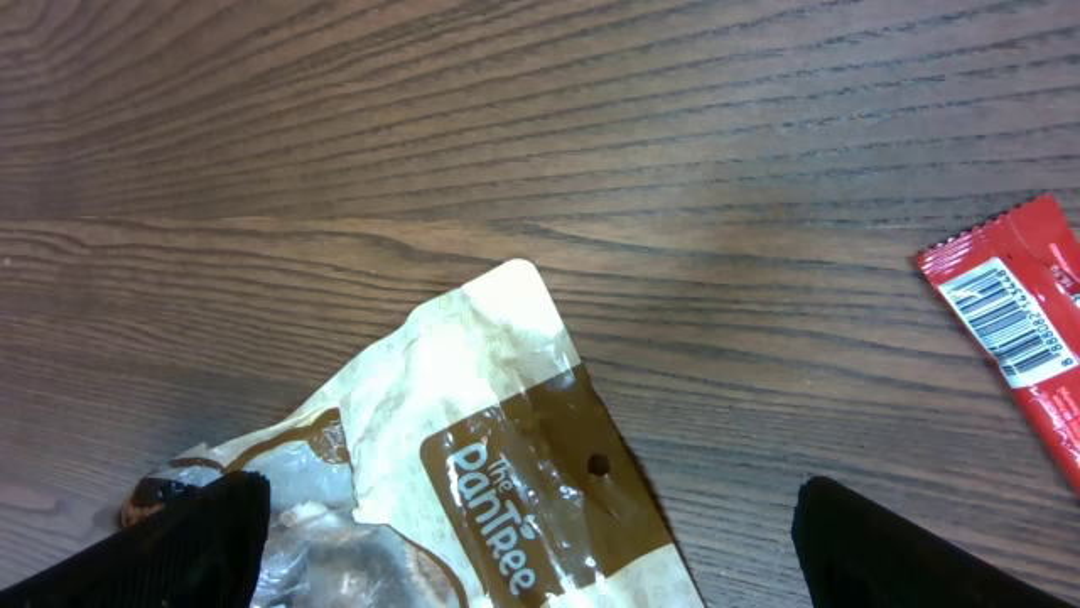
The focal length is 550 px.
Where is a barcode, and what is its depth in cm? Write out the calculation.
Position in the image: (999, 311)
Edge pixels: (970, 271), (1048, 378)
Apparent span = sqrt((1048 - 970)^2 + (378 - 271)^2) = 132 px
Physical span ≈ 3.4 cm
Distance = focal length * physical span / apparent span = 550 * 3.4 / 132 = 14.2 cm
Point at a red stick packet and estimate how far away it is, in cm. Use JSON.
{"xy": [1003, 271], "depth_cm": 14.7}
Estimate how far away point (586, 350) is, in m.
0.194
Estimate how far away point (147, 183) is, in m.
0.262
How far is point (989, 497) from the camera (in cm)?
15.6
